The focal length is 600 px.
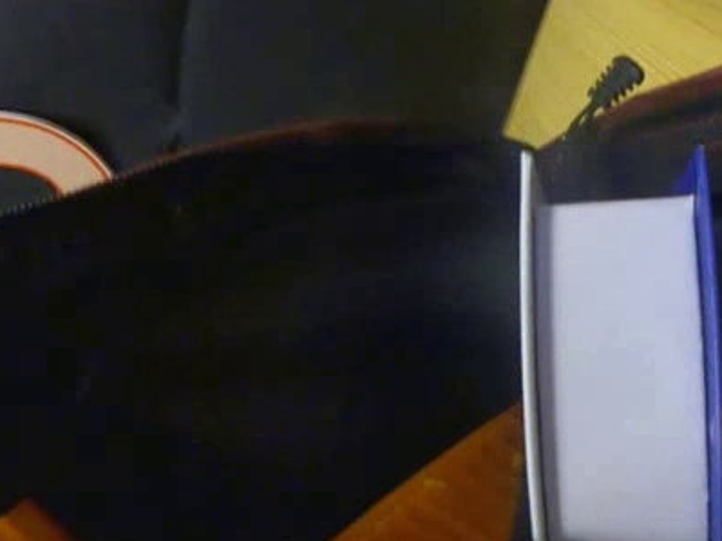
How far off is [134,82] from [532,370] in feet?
1.445

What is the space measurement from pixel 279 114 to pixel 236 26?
95 mm

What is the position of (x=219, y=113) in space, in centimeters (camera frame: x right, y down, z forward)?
(-12.7, -13.9, 47.1)

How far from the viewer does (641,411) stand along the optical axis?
95mm

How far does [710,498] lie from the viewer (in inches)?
3.33

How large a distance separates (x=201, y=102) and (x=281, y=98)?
0.070 meters

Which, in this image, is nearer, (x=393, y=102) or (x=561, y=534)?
(x=561, y=534)

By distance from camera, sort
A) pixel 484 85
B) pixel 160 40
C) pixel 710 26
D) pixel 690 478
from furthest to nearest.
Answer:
pixel 484 85 → pixel 160 40 → pixel 710 26 → pixel 690 478

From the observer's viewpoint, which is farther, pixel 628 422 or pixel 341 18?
pixel 341 18

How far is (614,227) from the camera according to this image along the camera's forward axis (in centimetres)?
10.5

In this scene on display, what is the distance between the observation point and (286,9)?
411 millimetres

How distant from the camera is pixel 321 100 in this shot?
47.6 centimetres

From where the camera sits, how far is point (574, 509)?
0.316 feet

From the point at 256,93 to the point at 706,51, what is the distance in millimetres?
351

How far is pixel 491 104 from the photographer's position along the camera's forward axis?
50.9cm

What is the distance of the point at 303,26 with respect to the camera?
1.394ft

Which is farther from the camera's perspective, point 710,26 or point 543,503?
point 710,26

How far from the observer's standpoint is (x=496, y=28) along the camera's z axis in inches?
17.96

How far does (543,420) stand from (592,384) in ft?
0.040

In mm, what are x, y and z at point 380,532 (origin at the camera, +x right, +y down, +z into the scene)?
(-1, 55, 100)

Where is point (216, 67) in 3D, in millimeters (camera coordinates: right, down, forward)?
(-129, -172, 440)

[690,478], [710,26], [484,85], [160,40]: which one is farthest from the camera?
[484,85]

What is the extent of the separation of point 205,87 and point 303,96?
0.086m
